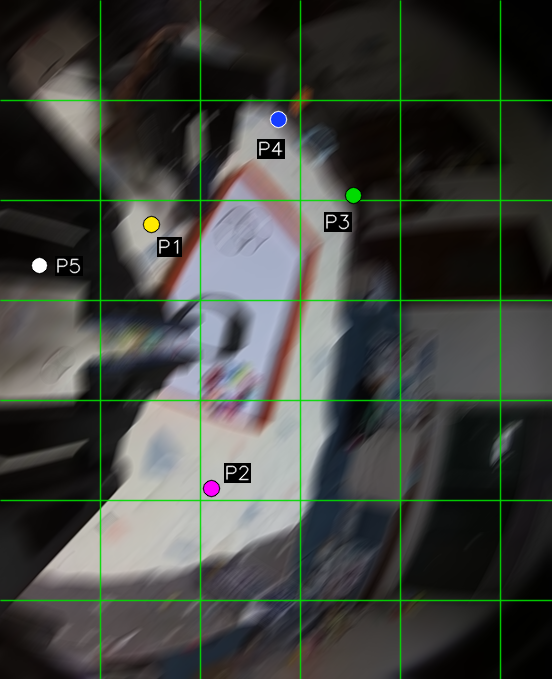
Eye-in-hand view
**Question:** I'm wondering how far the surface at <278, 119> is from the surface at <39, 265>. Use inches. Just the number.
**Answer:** 24.1

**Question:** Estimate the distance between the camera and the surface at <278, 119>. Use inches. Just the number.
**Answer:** 16.5

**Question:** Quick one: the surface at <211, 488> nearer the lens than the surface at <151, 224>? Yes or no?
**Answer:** No

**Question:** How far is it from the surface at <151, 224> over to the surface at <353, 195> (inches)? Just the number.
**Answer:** 125.0

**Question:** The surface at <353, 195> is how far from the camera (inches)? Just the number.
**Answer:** 104.5

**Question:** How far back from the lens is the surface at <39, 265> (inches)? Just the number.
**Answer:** 1.5

